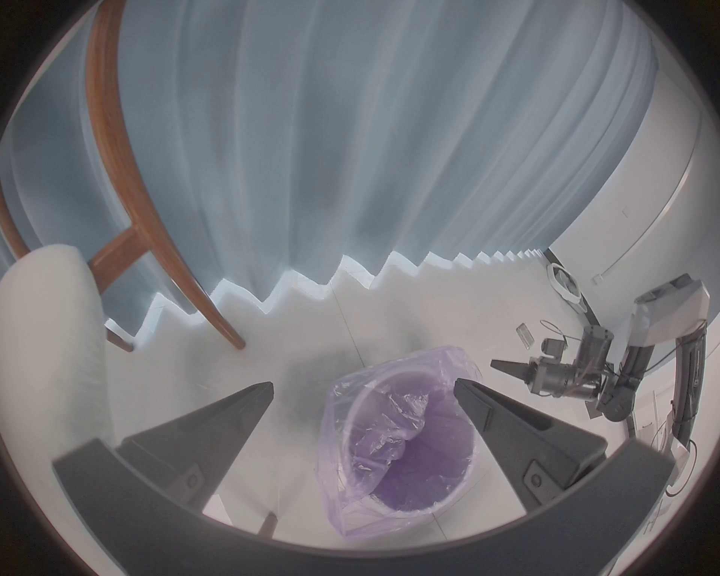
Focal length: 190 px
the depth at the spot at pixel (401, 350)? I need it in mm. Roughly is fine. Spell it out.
Five hundred seventy-six millimetres.
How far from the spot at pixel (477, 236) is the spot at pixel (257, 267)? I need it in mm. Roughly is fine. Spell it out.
Eight hundred sixty-seven millimetres.
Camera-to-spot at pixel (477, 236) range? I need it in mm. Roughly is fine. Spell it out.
Seven hundred seventy-six millimetres.
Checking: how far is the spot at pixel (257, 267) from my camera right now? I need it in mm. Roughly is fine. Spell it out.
Three hundred ninety-nine millimetres.
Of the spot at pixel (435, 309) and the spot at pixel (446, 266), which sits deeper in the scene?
The spot at pixel (446, 266).
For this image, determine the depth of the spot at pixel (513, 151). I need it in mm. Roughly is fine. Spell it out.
Four hundred six millimetres.
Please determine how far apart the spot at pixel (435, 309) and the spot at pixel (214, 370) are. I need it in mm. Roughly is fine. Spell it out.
Seven hundred twenty-six millimetres.
